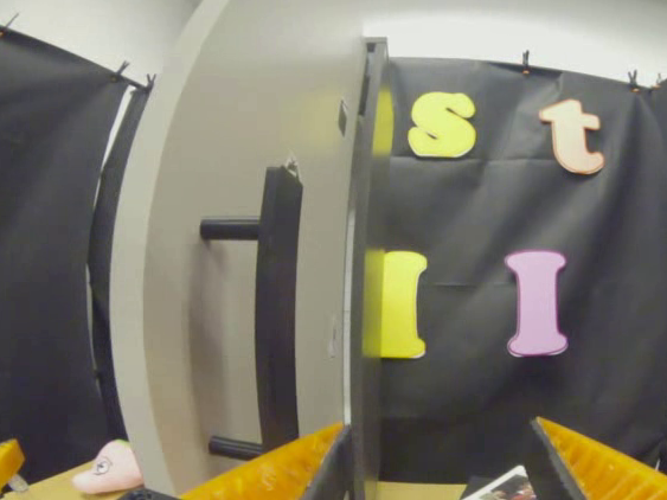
> Which one is deeper in the image, pixel (521, 229) or pixel (230, 167)? Reply in plain English.
Out of pixel (230, 167) and pixel (521, 229), the one further from the camera is pixel (521, 229).
> What distance is pixel (309, 75) from the camera at? Reply in plain English.
Relative to the camera, pixel (309, 75) sits at a depth of 12.5 inches.
> How do pixel (544, 482) and pixel (460, 325) compare, which is closer to the camera? Reply in plain English.
Between pixel (544, 482) and pixel (460, 325), the lens is nearest to pixel (544, 482).
> Work out how far pixel (460, 325) is from pixel (597, 200). Reply in plain English.
Pixel (460, 325) and pixel (597, 200) are 21.2 inches apart.
> What's the range from the camera to pixel (597, 200)? Reply in plain English.
In this image, the depth of pixel (597, 200) is roughly 32.5 inches.
> I'm checking: pixel (295, 56) further than 6 inches from the camera? Answer yes or no.
yes
> Pixel (521, 229) is how far from pixel (309, 75)? Reply in plain English.
The direct distance between pixel (309, 75) and pixel (521, 229) works out to 31.3 inches.
